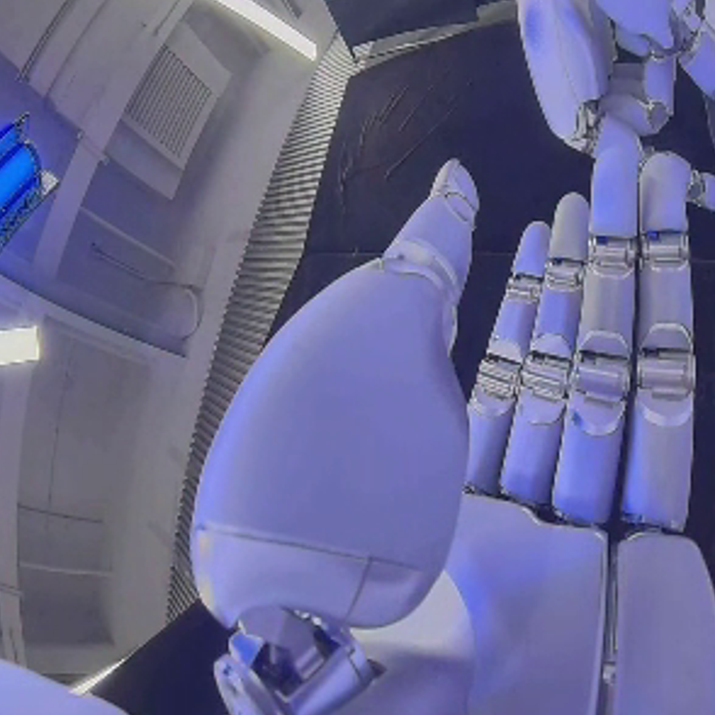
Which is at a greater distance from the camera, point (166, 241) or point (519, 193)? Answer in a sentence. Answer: Seen from the camera, of point (166, 241) and point (519, 193) the further one is point (166, 241).
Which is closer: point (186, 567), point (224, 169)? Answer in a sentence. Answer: Of point (224, 169) and point (186, 567), the one nearer the lens is point (186, 567).
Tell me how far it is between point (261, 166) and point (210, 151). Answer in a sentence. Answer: Measured point to point, point (261, 166) and point (210, 151) are 0.44 m apart.
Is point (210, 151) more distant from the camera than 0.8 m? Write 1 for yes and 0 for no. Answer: 1
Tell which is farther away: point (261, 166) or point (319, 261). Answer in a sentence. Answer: Between point (261, 166) and point (319, 261), the one lying at greater depth is point (261, 166).
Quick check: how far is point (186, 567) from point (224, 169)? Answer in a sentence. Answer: The distance separating point (186, 567) and point (224, 169) is roughly 1.78 m.
